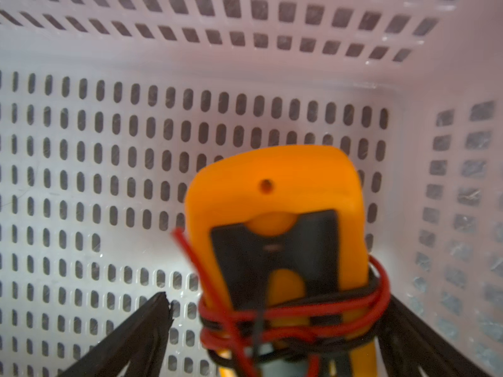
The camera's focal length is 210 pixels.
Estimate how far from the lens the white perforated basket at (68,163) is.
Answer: around 13.3 centimetres
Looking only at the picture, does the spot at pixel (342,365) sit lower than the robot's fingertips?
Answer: yes
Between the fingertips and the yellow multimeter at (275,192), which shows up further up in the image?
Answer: the yellow multimeter at (275,192)
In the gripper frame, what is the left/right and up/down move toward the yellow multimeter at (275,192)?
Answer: 0.1 centimetres to the right, 5.5 centimetres up
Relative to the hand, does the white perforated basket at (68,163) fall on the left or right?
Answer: left
